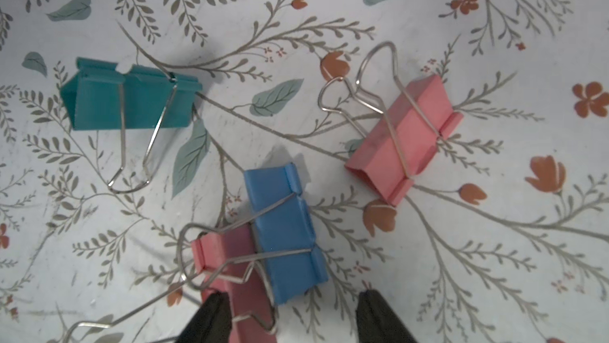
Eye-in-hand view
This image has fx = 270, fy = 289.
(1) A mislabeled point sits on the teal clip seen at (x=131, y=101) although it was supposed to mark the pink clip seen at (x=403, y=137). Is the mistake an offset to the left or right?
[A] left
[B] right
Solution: [A]
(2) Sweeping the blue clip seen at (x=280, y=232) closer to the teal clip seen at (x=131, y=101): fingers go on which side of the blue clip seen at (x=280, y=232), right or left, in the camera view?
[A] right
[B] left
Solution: [A]
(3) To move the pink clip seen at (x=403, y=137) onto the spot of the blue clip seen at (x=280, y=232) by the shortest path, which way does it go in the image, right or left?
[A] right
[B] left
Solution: [B]
